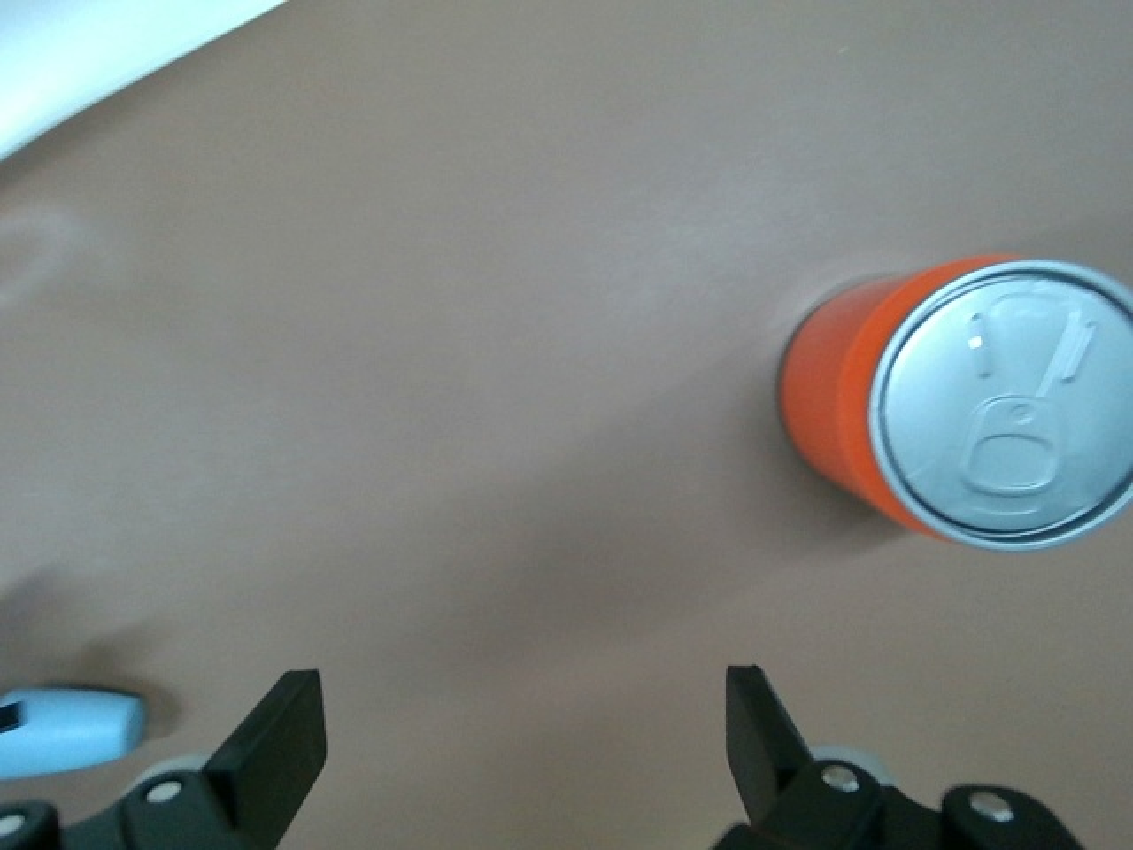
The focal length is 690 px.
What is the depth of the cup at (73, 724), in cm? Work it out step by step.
True size ≈ 7.6 cm
Opposite edges: (73, 687), (73, 771)
Size in the image = 771 - 687 = 84 px
Distance = focal length × true size / size in the image = 690 × 7.6 / 84 = 62.4 cm
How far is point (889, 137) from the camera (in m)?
0.555
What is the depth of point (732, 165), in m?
0.568
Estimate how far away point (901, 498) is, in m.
0.397
